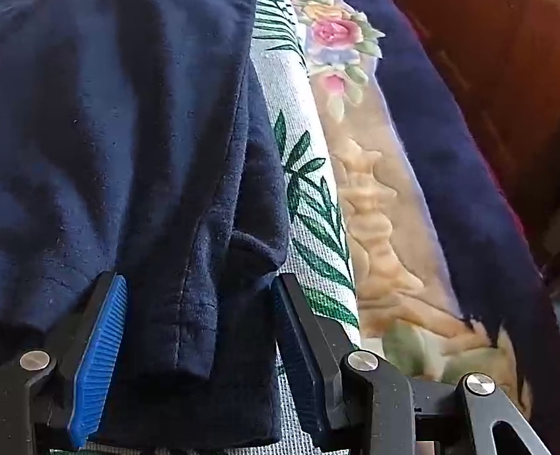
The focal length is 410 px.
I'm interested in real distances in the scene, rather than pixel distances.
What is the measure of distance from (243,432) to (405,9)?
6.626 feet

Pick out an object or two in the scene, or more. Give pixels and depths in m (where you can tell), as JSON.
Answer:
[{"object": "garment", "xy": [43, 140]}, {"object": "wooden cabinet", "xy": [530, 20], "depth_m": 0.937}, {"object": "floral blanket", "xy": [372, 180], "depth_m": 0.520}]

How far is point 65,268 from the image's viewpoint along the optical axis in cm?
10.7

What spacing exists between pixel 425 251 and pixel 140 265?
406mm

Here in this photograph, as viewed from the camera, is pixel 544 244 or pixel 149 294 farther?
pixel 544 244

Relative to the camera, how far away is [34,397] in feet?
0.203

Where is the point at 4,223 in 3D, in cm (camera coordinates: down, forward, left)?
(0.1, 11.6, 9.1)

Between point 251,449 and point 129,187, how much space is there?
0.300ft

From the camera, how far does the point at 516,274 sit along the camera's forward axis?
0.451 m

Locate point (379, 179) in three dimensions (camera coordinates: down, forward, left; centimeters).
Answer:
(-5.8, 52.1, -13.0)

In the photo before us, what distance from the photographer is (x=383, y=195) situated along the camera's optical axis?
0.505 meters

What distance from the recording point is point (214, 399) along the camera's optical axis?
4.24 inches

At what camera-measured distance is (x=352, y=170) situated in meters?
0.529

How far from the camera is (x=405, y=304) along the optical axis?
0.420 metres

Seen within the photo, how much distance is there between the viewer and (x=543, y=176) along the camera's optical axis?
3.514ft

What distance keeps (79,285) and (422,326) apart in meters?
0.375

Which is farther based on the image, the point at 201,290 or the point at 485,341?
the point at 485,341

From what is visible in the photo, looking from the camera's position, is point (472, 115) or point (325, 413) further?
point (472, 115)
